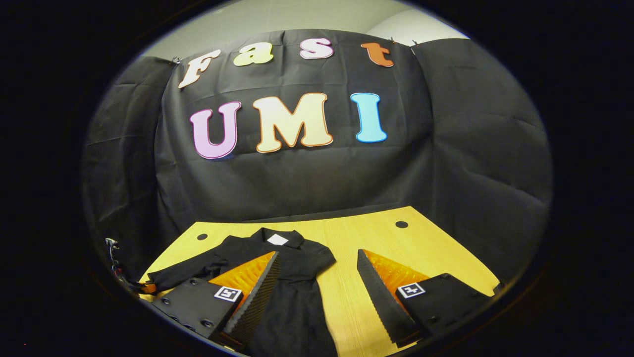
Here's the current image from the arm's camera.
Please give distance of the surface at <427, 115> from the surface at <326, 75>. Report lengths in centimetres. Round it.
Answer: 65 centimetres
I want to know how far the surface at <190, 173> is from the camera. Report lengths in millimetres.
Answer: 665 millimetres
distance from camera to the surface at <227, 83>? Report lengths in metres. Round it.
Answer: 0.54 metres
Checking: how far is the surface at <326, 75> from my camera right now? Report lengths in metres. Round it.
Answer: 0.61 metres
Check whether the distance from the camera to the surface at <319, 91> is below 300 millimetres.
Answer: no
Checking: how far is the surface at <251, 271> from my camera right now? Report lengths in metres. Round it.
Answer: 0.10 metres
